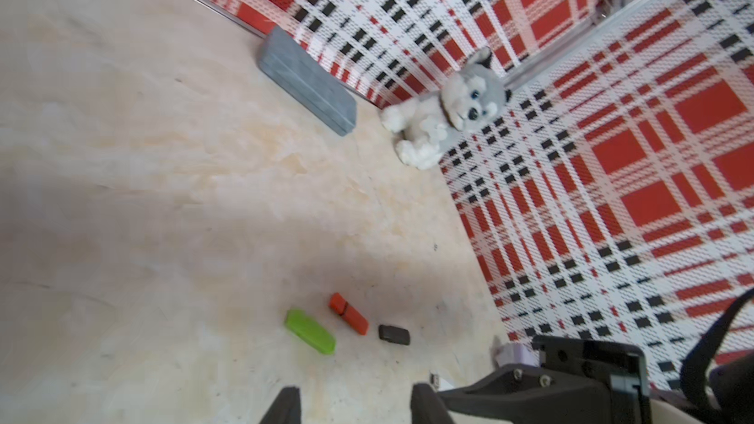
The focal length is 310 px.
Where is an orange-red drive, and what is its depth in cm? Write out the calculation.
Location: (338, 304)
Opposite edges: (331, 297), (367, 330)
Size in pixels = √((367 - 331)² + (330 - 297)²) = 49 px
Actual size ≈ 5.8 cm
Depth = focal length · actual size / size in pixels = 310 · 5.8 / 49 = 36.7 cm
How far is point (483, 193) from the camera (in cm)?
82.3
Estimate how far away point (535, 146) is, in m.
0.75
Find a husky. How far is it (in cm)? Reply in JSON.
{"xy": [433, 118], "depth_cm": 59.4}
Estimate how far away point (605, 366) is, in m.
0.17
